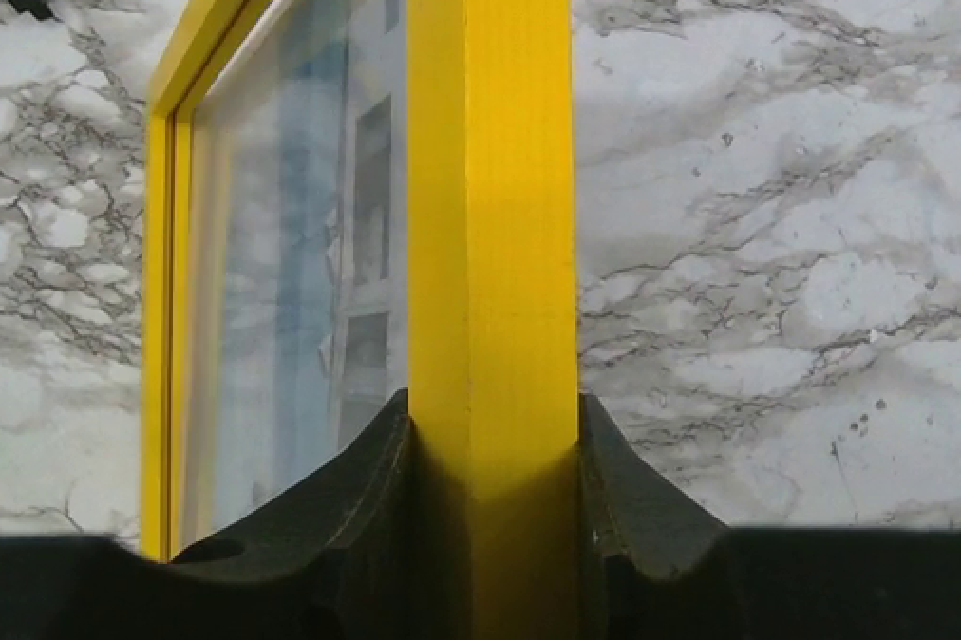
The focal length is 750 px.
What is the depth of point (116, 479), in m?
0.386
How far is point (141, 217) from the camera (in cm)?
39.3
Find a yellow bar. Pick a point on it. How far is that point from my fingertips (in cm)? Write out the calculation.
Where the fingertips would meet: at (502, 409), depth ≈ 14.9 cm
Yellow bar: at (489, 40), depth ≈ 11.5 cm
Ahead = object depth − fingertip depth = 11.5 − 14.9 = -3.4 cm
Right of the fingertips ≈ -0.1 cm
Down from the fingertips ≈ -6.1 cm
Distance = √(ahead² + right² + down²) = √((-3.4)² + (-0.1)² + (-6.1)²) = 7.0 cm
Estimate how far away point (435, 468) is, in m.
0.118
